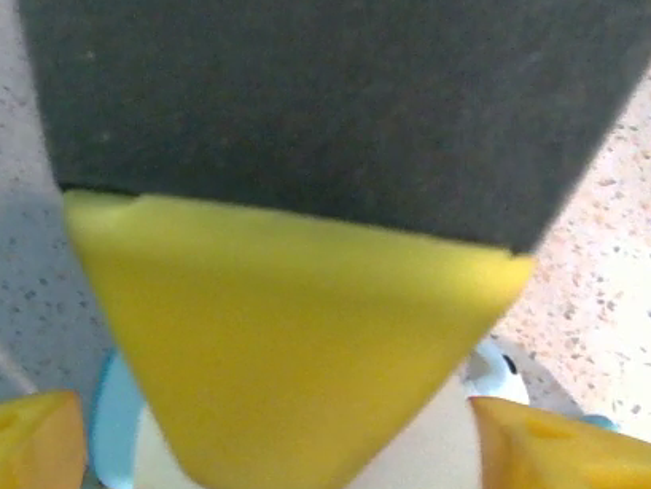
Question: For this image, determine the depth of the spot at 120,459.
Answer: 20.4 centimetres

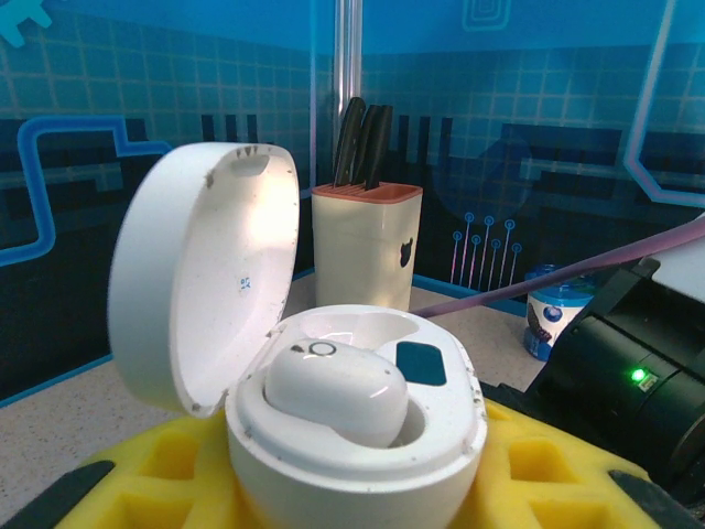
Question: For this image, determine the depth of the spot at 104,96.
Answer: 50.8 centimetres

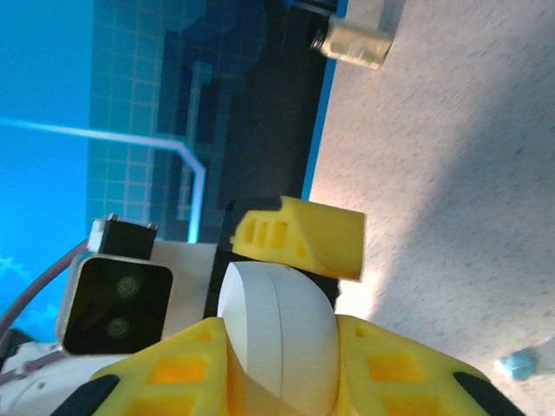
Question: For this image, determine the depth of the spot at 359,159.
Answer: 50.0 centimetres

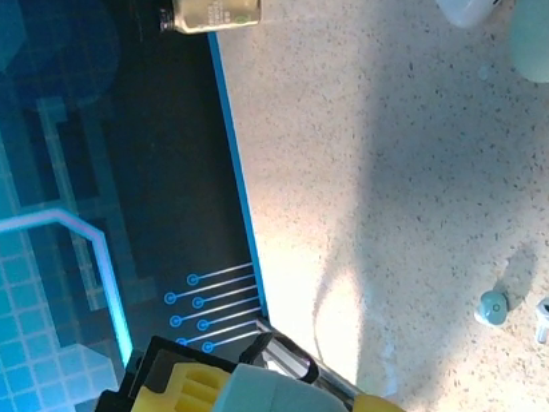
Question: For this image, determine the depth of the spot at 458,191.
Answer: 33.8 centimetres

